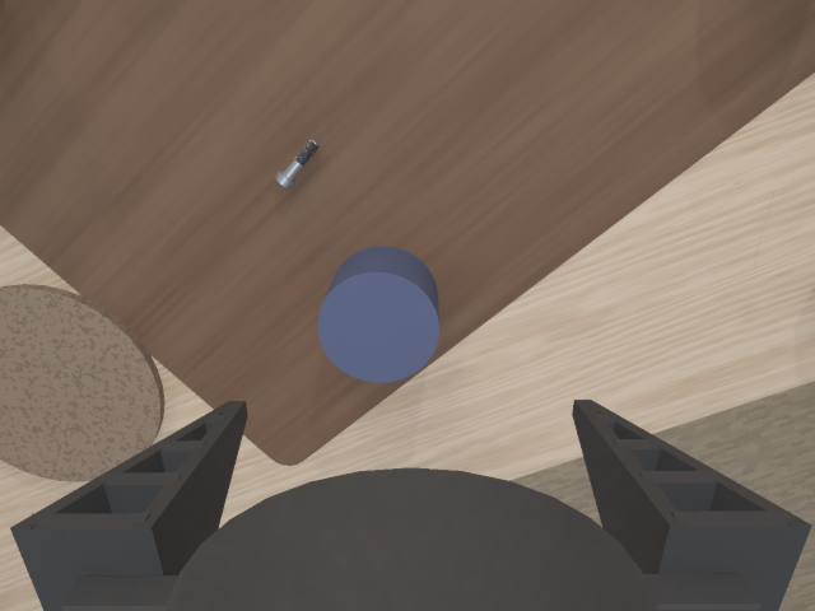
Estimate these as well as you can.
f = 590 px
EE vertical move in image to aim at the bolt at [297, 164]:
up
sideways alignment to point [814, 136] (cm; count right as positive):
12.8
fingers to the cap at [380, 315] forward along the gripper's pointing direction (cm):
5.5
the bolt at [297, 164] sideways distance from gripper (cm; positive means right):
-3.6
